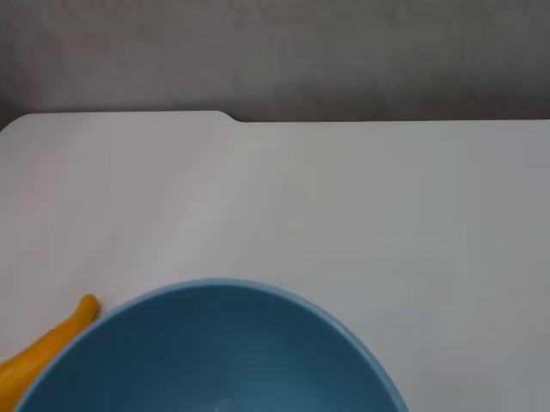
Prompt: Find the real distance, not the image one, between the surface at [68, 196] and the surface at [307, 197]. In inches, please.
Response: 11.6

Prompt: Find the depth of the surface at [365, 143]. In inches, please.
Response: 19.6

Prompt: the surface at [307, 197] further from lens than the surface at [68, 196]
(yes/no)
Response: no

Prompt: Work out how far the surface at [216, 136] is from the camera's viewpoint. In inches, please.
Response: 23.5

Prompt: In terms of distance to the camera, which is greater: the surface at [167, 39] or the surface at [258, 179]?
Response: surface at [167, 39]

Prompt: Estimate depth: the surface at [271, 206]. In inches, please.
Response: 18.5

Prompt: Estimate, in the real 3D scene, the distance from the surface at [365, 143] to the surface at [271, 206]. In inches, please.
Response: 4.4

